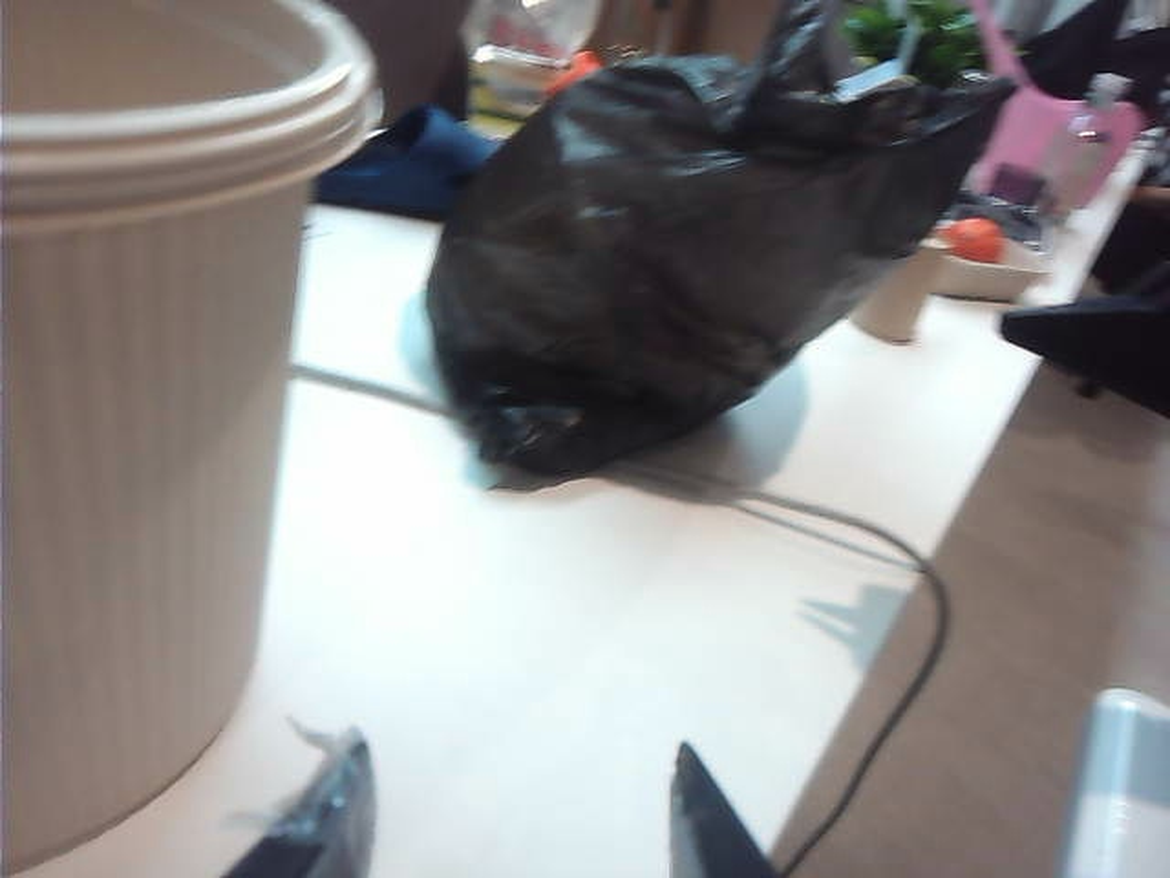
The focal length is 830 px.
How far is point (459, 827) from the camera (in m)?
0.327
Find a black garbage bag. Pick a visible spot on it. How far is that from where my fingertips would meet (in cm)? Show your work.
Where the fingertips would meet: at (519, 774), depth ~ 9.5 cm
Black garbage bag: at (688, 214), depth ~ 45.4 cm
Ahead = object depth - fingertip depth = 45.4 - 9.5 = 35.9 cm
Right of the fingertips ~ 5.7 cm
Down from the fingertips ~ -16.2 cm
Total distance = sqrt(ahead**2 + right**2 + down**2) = sqrt(35.9**2 + 5.7**2 + (-16.2)**2) = 39.8 cm
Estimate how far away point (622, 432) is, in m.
0.522
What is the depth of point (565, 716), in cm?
38.1
